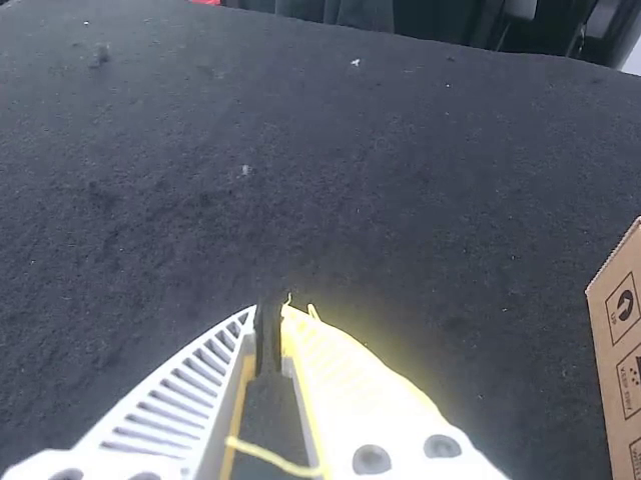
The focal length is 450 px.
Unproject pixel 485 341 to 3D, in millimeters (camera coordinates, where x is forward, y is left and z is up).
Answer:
(243, -94, -57)

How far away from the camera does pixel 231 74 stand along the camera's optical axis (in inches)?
16.20

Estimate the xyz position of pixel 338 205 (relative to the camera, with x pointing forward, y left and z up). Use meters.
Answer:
(0.305, -0.019, 0.019)

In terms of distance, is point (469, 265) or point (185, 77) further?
point (185, 77)

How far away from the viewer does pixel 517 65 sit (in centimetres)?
42.5

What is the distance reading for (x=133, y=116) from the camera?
14.52 inches

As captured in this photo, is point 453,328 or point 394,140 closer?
point 453,328

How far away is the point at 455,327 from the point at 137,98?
0.311 metres

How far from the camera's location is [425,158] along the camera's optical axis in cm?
33.7

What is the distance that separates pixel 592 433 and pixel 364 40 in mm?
381

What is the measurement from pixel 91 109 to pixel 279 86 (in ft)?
0.516

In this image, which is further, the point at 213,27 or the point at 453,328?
the point at 213,27

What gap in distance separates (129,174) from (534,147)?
0.985 ft

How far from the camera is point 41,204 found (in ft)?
0.996

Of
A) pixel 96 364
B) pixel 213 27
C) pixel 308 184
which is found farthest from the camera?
pixel 213 27

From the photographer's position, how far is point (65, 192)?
31.1cm

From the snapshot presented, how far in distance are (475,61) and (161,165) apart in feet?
0.990

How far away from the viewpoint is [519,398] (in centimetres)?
22.4

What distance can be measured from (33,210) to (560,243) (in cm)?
33.9

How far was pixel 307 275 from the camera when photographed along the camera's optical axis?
268mm

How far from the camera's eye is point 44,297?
0.256 meters

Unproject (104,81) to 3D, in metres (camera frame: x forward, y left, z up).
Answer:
(0.403, 0.180, 0.134)

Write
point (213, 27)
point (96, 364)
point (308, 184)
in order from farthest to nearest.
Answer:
point (213, 27)
point (308, 184)
point (96, 364)
